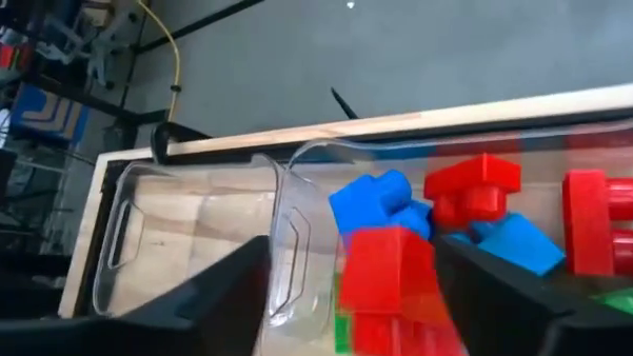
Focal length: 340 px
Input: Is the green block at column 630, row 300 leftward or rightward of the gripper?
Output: Right.
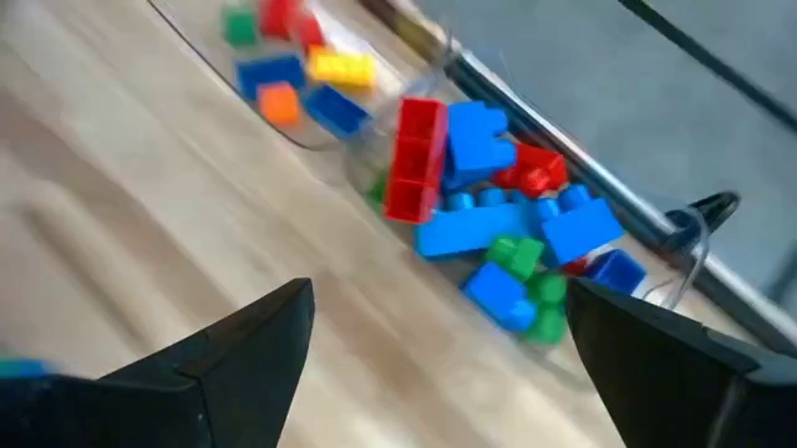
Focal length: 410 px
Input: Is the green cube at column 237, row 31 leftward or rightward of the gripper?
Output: Left.
